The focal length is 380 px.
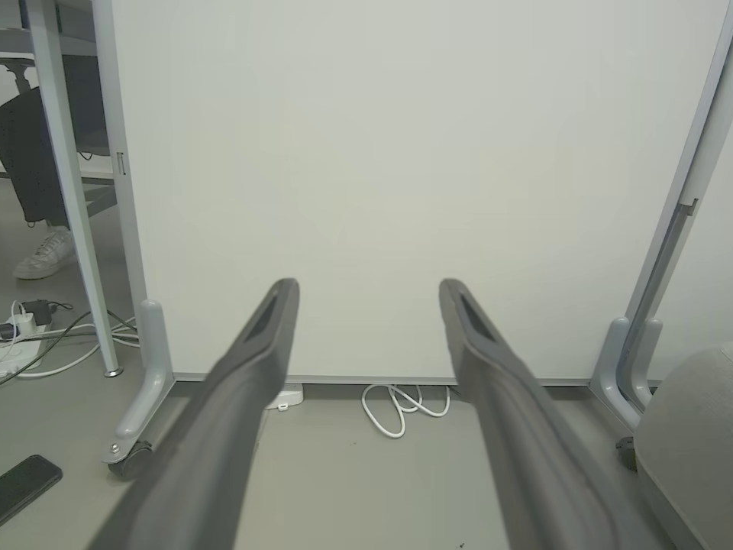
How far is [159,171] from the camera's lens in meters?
0.623

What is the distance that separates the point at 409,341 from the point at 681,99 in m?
0.657

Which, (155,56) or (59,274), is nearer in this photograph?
(155,56)

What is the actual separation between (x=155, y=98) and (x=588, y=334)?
0.929 metres

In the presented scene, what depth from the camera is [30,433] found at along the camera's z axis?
71.9 cm

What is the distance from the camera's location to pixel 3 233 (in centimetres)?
168.9

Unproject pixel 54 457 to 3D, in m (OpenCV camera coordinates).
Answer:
(-0.561, 0.330, 0.677)

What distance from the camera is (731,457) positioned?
43.2 cm

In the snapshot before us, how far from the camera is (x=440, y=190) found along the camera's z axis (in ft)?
2.131

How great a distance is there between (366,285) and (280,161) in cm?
27.2

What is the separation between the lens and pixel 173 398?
820 millimetres

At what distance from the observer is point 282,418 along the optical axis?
2.602 ft

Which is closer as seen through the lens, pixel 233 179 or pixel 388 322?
pixel 233 179

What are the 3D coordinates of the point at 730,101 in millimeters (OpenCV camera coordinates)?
(642, -307, 596)

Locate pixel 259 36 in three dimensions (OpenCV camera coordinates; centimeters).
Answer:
(-16.0, -35.7, 54.7)

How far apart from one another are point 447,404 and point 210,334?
53.1 centimetres

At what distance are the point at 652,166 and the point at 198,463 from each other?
0.830 metres

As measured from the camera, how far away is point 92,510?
59.5 centimetres

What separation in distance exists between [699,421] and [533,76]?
0.565 meters

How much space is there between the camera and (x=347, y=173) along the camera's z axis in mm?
633

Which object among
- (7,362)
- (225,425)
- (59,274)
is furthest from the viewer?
(59,274)

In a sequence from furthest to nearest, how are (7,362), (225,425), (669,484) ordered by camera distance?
(7,362)
(669,484)
(225,425)

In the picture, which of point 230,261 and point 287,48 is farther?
point 230,261
